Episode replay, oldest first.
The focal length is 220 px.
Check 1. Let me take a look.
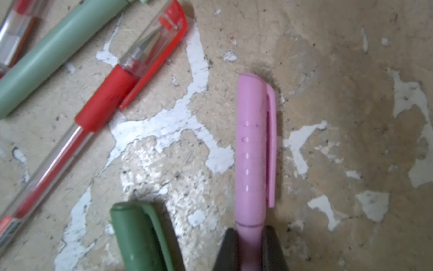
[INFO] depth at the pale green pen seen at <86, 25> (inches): 4.0
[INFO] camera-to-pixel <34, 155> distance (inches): 4.5
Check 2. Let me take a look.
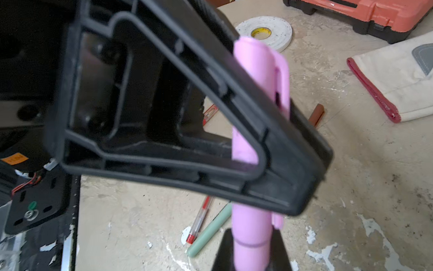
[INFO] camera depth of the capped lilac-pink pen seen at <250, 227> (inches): 2.7
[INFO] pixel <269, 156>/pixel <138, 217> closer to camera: pixel <269, 156>
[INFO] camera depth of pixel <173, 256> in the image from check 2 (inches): 10.0
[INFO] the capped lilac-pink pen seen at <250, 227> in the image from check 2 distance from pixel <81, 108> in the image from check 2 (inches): 2.5
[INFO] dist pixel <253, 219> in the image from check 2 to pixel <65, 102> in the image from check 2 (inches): 2.7
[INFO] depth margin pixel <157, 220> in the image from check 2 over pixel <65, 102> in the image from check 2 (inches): 8.2
